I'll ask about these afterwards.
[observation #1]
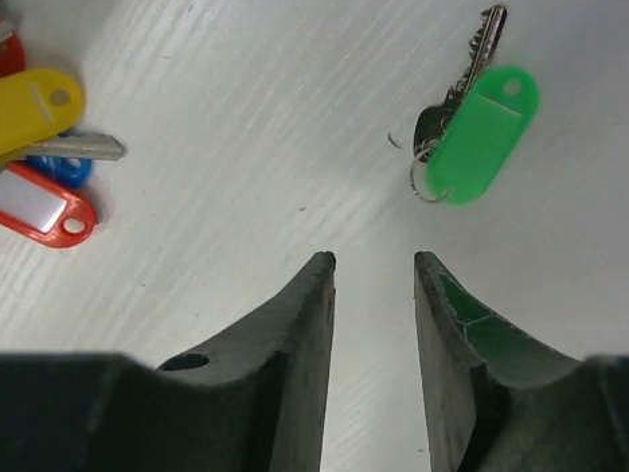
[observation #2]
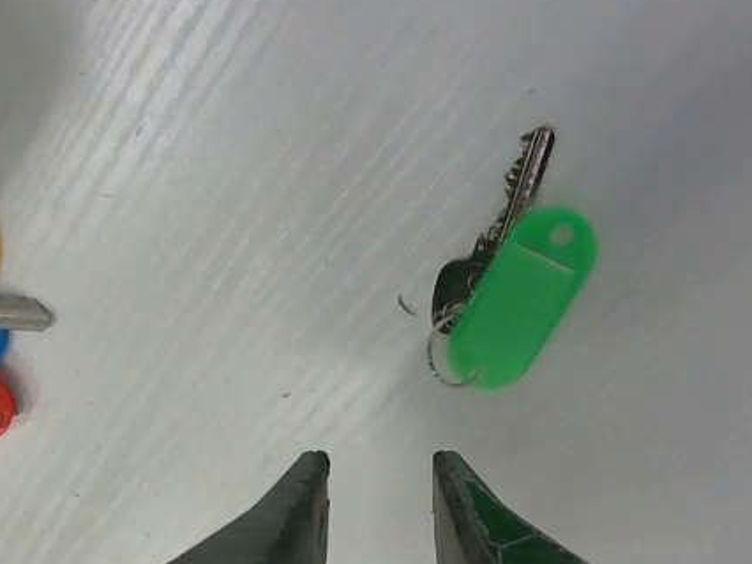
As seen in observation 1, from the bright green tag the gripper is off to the left.
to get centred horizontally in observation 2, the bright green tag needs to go left.
